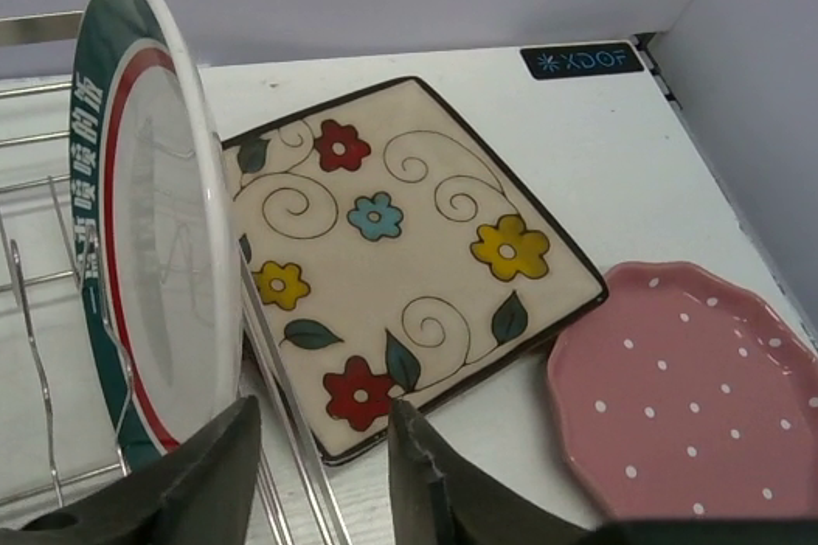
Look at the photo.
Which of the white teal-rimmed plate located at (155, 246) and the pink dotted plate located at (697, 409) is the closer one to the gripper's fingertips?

white teal-rimmed plate

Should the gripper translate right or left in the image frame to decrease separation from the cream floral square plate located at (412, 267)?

right

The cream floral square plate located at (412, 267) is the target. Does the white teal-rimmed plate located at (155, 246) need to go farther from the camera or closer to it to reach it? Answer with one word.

farther

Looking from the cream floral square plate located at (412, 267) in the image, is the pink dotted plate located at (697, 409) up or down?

down

